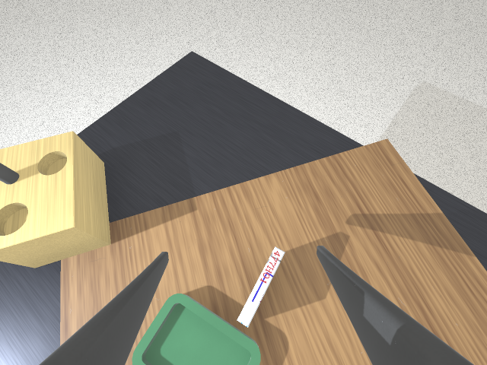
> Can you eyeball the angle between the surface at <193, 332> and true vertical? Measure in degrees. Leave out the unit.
90
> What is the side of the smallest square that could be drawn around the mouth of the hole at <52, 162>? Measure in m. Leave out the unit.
0.025
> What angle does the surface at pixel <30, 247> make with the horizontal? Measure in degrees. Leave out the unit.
90
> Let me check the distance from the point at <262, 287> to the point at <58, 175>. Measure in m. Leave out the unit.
0.198
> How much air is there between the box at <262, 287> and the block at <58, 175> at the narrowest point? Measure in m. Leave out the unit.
0.143
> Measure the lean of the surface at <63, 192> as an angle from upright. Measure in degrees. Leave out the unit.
90
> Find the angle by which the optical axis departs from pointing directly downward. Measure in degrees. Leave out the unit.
27
